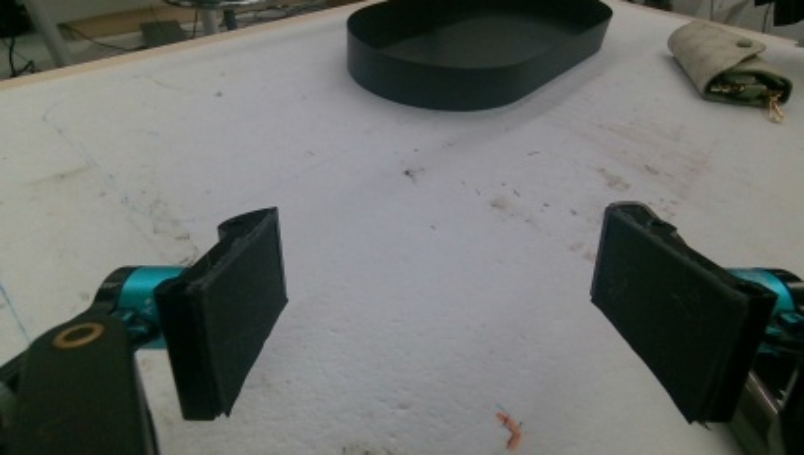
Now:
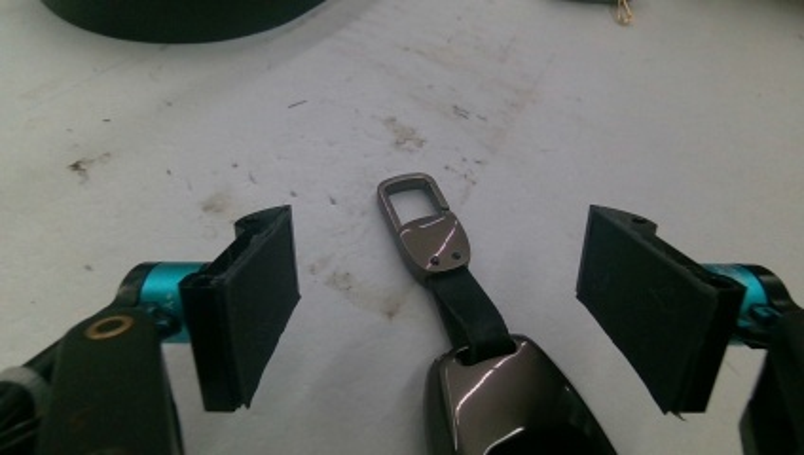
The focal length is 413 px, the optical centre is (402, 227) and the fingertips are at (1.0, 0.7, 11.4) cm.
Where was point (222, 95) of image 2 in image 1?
[482, 143]
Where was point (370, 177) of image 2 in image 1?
[596, 202]
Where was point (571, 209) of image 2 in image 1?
[754, 241]
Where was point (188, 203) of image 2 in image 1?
[481, 201]
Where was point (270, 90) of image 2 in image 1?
[512, 143]
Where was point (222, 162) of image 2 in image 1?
[495, 181]
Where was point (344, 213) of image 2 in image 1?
[584, 220]
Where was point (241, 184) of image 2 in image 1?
[511, 195]
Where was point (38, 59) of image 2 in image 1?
[364, 113]
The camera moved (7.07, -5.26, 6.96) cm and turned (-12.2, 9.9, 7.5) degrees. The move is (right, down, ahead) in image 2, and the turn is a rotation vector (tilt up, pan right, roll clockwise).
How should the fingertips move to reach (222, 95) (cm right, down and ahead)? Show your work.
Match in image 1: (482, 143)
Lens distortion: small
Corrected for the turn = (482, 143) rotated by (12.2, -9.9, -7.5) degrees = (394, 42)
Disparity in x = 394 − 222 = 172 px
Pixels from centre = 394 − 402 = -8 px
Depth = (focal length × move right − pixels from centre × move ahead) / disparity = (413 × 7.07 − (-8) × 6.96) / 172 = (2919.91 − (-55.68)) / 172 = 2975.59 / 172 = 17.3 cm
Right of the camera = (x − centre x) × depth / focal length = (222 − 402) × 17.3 / 413 = -7.5 cm
Down from the camera = (y − centre y) × depth / focal length = (95 − 227) × 17.3 / 413 = -5.5 cm
Offset = (right, down, depth) − fingertips = (-7.5, -5.5, 17.3) − (1.0, 0.7, 11.4) = (-8.5, -6.2, 5.9) cm
Is that point where the fingertips would close? no
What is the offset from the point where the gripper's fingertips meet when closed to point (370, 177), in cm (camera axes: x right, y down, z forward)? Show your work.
Match in image 1: (596, 202)
Lens distortion: small
Corrected for the turn = (596, 202) rotated by (12.2, -9.9, -7.5) degrees = (510, 95)
Disparity in x = 510 − 370 = 140 px
Pixels from centre = 510 − 402 = 108 px
Depth = (focal length × move right − pixels from centre × move ahead) / disparity = (413 × 7.07 − 108 × 6.96) / 140 = (2919.91 − 751.68) / 140 = 2168.23 / 140 = 15.5 cm
Right of the camera = (x − centre x) × depth / focal length = (370 − 402) × 15.5 / 413 = -1.2 cm
Down from the camera = (y − centre y) × depth / focal length = (177 − 227) × 15.5 / 413 = -1.9 cm
Offset = (right, down, depth) − fingertips = (-1.2, -1.9, 15.5) − (1.0, 0.7, 11.4) = (-2.2, -2.6, 4.1) cm
Is that point where the fingertips would close? no
